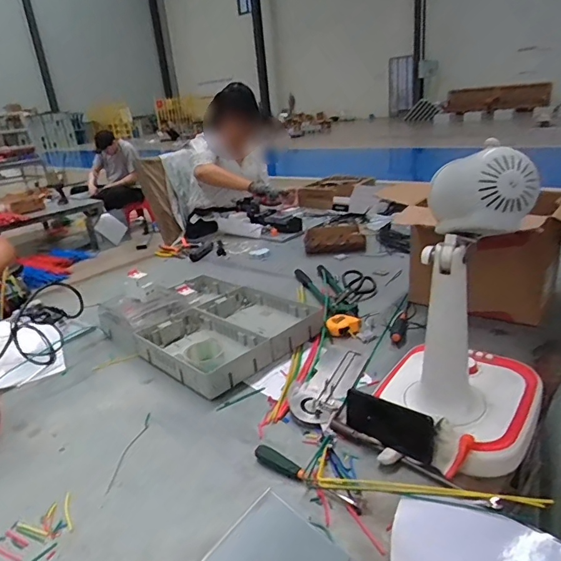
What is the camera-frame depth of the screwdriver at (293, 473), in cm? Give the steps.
Opposite edges: (254, 450), (358, 505)
Real size across the view ≈ 18.1 cm
Apparent size = √((358 − 254)² + (505 − 450)²) = 118 px
Focal length ≈ 450 px
Depth = focal length × real size / apparent size = 450 × 18.1 / 118 = 69.0 cm
